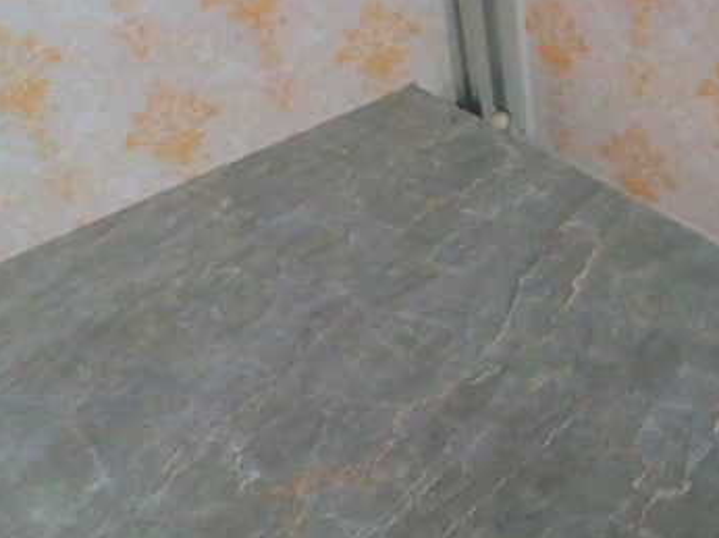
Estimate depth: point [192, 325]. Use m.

0.384

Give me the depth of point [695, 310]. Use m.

0.326

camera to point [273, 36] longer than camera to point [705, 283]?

Yes

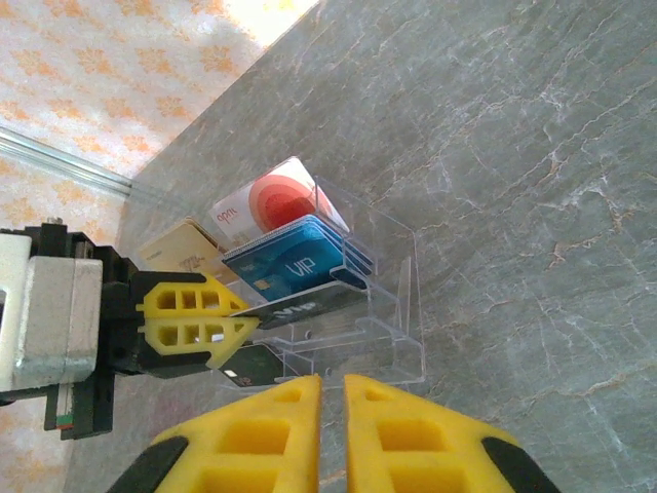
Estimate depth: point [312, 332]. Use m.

0.319

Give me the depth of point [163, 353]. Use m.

0.202

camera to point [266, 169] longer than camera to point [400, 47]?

Yes

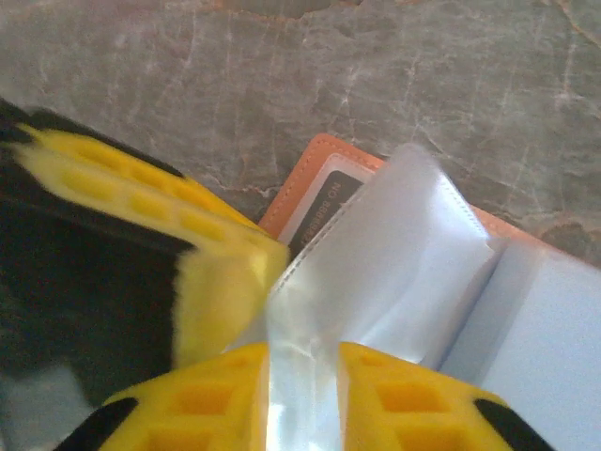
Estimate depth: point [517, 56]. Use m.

0.127

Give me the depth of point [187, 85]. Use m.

0.166

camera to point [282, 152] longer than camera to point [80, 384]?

Yes

